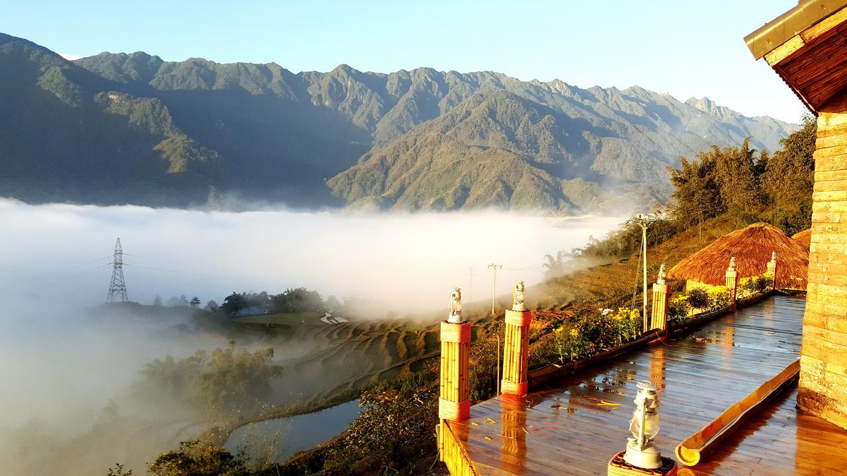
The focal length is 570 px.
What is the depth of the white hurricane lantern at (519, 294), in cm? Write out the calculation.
Opposite edges: (518, 280), (519, 311)
Actual span ≈ 36.5 cm
Span in the image = √((519 − 518)² + (311 − 280)²) = 31 px
Depth = focal length × actual span ÷ span in the image = 570 × 36.5 ÷ 31 = 671.1 cm
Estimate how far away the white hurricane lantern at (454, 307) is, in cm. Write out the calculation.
Opposite edges: (458, 287), (454, 323)
Actual span ≈ 38.8 cm
Span in the image = √((458 − 454)² + (323 − 287)²) = 36 px
Depth = focal length × actual span ÷ span in the image = 570 × 38.8 ÷ 36 = 614.3 cm
